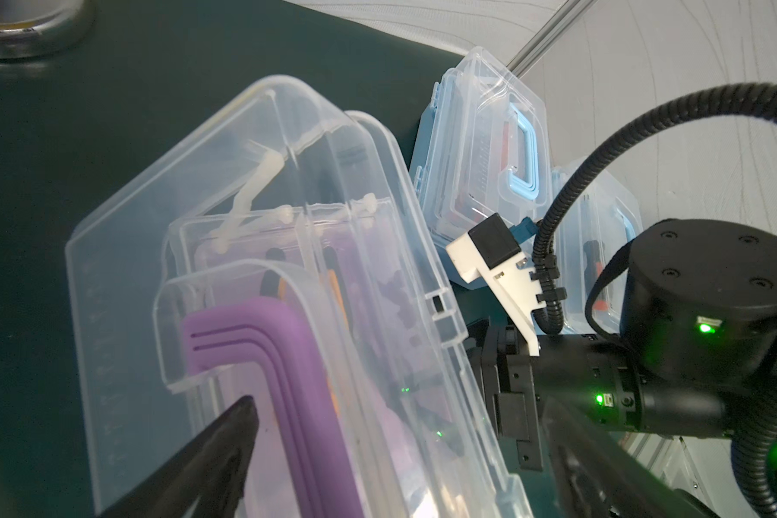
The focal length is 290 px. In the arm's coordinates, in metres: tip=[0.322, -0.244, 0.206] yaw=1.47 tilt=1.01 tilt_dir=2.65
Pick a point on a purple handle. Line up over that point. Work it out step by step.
Purple handle: pixel (322, 473)
Spot straight below the gripper: (285, 403)
Gap right in the picture ~ -0.022 m (measured in the arm's xy plane; from this camera angle, the point appears right of the landing spot)
Gap up in the picture ~ -0.014 m
Picture right, in the arm's axes = (cos(yaw), sin(yaw)) = (cos(1.47), sin(1.47)) = (0.101, 0.995)
Picture up, in the arm's axes = (-sin(yaw), cos(yaw)) = (-0.995, 0.101)
Move = gap right * picture right + gap up * picture up = -0.022 * (0.101, 0.995) + (-0.014) * (-0.995, 0.101) = (0.012, -0.023) m
Goal = tip + move = (0.322, -0.244) + (0.012, -0.023) = (0.334, -0.267) m
Distance to move = sqrt(0.012**2 + (-0.023)**2) = 0.026 m
Lined up to begin with (within 0.02 m)? 0.026 >= 0.02, so no
